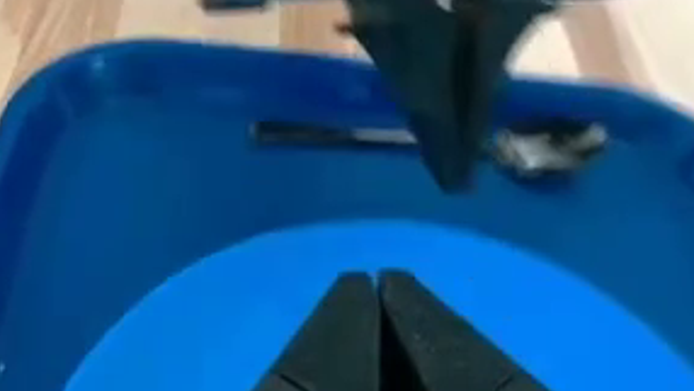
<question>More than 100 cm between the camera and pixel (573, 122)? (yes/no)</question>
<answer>No</answer>
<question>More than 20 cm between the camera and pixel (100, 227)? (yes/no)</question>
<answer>Yes</answer>
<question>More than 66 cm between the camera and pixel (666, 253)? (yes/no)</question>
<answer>No</answer>
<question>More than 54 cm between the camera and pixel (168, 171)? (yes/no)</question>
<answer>No</answer>
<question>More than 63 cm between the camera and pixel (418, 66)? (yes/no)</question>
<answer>No</answer>
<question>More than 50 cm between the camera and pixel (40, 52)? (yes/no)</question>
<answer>No</answer>
